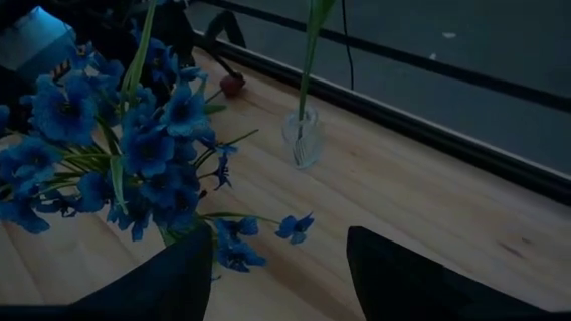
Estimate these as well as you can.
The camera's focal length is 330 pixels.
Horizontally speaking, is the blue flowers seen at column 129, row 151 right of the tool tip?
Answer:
nope
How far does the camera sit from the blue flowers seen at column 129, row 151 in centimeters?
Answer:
~20.3 centimeters
